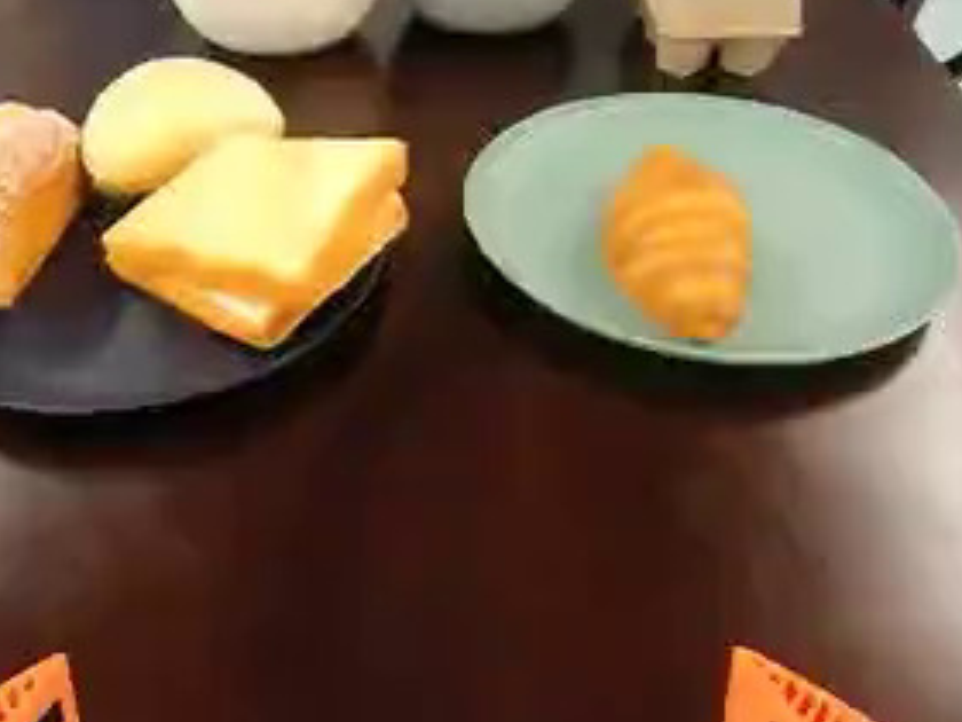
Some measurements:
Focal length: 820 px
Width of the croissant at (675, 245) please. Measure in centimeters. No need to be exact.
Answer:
7 cm or so.
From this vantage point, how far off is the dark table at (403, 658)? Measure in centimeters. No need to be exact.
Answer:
Looks like 28 cm.
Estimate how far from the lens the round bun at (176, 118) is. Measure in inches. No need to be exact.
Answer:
It's about 17 in away.
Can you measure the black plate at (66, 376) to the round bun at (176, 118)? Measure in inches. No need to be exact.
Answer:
Best guess: 6 in.
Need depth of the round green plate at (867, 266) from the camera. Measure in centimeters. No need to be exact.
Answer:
About 42 cm from the camera.
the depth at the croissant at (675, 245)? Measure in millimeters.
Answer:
Close to 382 mm.
